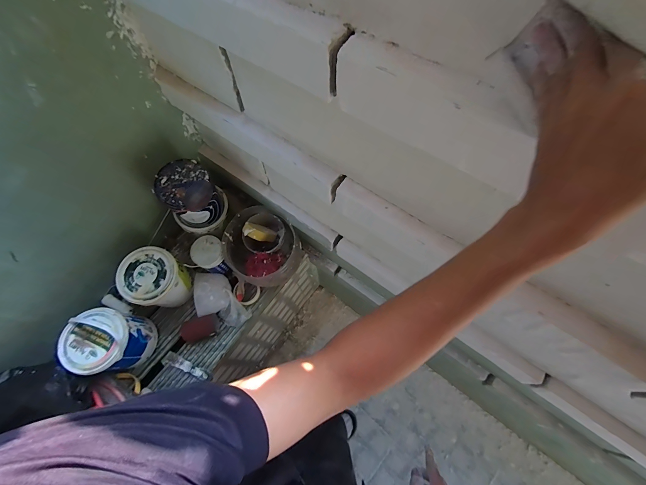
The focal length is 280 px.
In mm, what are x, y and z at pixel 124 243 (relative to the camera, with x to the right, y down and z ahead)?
(-641, 4, 919)

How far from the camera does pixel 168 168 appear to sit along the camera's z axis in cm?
78.2

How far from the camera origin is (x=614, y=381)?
473mm

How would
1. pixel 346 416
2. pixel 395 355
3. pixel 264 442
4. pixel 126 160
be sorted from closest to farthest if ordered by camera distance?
pixel 264 442
pixel 395 355
pixel 126 160
pixel 346 416

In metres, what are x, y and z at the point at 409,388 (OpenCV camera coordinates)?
(0.407, 0.685, 1.337)

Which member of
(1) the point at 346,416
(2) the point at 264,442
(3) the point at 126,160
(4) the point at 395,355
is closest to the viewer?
(2) the point at 264,442

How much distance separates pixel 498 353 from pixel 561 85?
0.668 m

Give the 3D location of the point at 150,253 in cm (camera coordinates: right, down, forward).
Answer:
(-53.2, 3.3, 87.7)

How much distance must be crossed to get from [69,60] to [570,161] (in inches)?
32.35

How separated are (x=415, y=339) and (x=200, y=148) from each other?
3.034 feet

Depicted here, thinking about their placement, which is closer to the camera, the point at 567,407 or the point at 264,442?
the point at 264,442

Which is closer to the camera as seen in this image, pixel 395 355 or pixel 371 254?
pixel 395 355

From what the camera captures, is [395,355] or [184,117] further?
[184,117]

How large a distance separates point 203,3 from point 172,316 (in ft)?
2.988

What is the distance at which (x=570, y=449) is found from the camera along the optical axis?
3.218 feet

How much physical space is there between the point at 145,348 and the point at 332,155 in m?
0.846

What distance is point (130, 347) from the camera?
0.866 m

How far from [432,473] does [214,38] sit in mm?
813

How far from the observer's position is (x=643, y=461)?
66.2cm

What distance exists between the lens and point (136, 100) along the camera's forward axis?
0.712 m

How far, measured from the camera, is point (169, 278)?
0.863 meters

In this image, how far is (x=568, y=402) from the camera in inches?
25.96

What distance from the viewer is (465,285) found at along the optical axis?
23.5 cm
